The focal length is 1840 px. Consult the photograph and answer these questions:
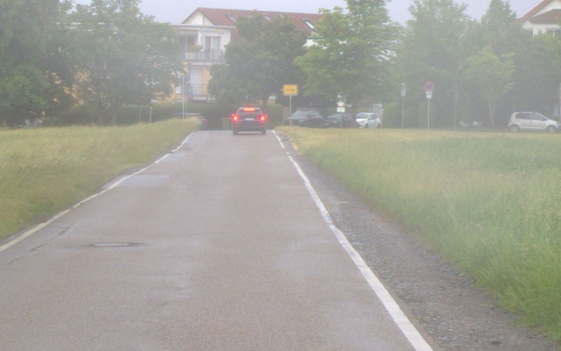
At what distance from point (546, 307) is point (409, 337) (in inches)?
66.9

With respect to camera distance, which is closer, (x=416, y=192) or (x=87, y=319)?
(x=87, y=319)

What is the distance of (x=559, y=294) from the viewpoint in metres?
14.0

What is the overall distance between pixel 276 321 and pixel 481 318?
182cm

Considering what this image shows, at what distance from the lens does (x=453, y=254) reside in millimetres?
20823

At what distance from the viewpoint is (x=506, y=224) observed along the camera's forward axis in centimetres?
1822

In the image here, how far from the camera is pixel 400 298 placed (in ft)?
52.4

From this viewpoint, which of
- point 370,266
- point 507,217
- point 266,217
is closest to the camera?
point 370,266

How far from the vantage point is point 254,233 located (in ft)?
79.8

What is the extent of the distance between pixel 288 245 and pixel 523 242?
17.1 ft

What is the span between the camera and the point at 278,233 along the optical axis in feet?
79.6

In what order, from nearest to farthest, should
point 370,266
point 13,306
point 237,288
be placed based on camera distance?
point 13,306, point 237,288, point 370,266

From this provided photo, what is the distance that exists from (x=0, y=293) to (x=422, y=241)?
7785 mm

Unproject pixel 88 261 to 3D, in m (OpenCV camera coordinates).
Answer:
(-2.08, 0.92, 19.95)

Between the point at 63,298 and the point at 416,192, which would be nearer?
the point at 63,298

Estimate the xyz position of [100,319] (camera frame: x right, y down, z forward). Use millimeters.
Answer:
(-1382, 1097, 14161)

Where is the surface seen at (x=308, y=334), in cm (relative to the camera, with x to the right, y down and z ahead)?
(20, 112, 1312)

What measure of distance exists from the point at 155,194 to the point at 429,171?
4.99 meters

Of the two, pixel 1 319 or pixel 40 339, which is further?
pixel 1 319

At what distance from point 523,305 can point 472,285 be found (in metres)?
2.21

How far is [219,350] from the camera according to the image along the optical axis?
12224 mm

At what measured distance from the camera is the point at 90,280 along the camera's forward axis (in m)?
17.6

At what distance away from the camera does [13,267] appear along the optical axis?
1943 centimetres
